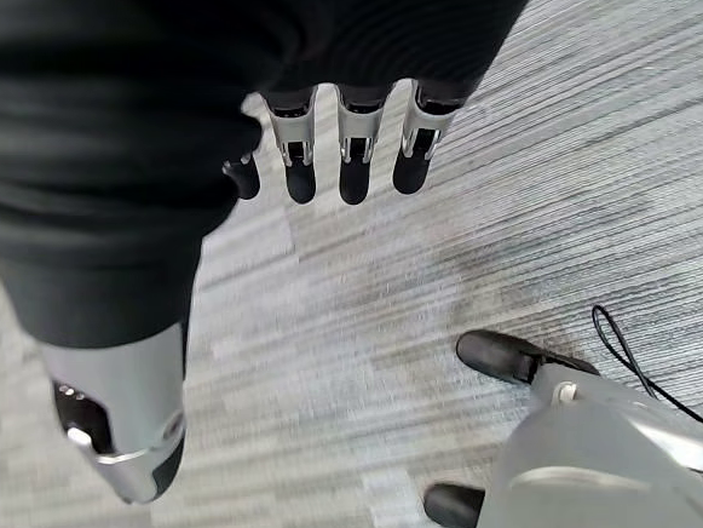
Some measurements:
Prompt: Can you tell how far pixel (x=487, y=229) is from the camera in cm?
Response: 60.2

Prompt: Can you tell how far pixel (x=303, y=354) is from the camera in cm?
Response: 67.5

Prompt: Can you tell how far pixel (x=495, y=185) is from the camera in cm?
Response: 60.4

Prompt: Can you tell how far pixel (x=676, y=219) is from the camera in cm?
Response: 54.2

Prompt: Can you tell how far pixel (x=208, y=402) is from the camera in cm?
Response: 73.5

